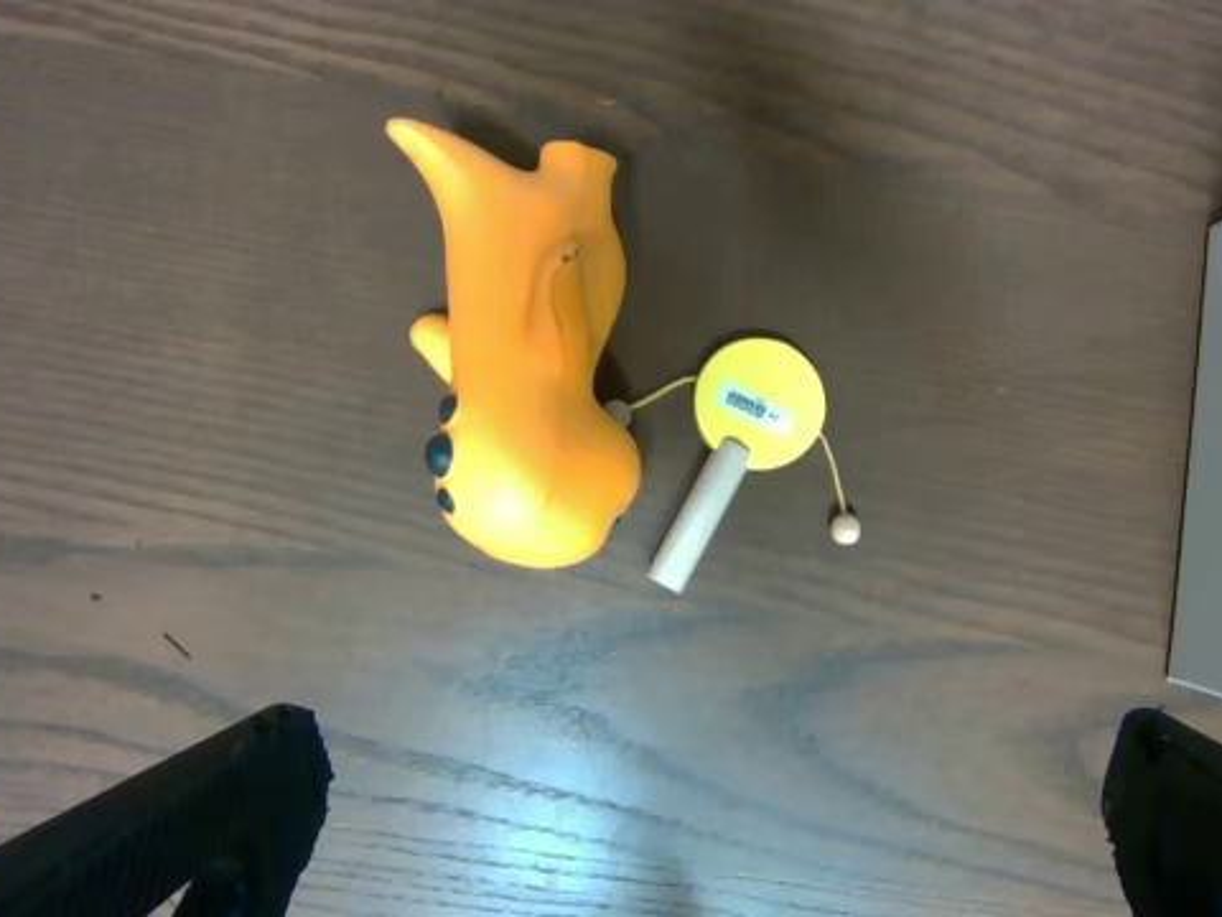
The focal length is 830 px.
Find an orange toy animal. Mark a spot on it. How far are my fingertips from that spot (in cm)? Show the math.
Where the fingertips would meet: at (695, 752), depth ≈ 9.5 cm
Orange toy animal: at (530, 454), depth ≈ 25.2 cm
Ahead = object depth − fingertip depth = 25.2 − 9.5 = 15.7 cm
Right of the fingertips ≈ -5.2 cm
Down from the fingertips ≈ -3.5 cm
Total distance = √(ahead² + right² + down²) = √(15.7² + (-5.2)² + (-3.5)²) = 16.9 cm
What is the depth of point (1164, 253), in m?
0.337
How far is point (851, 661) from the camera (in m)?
0.319
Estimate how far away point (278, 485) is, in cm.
31.0
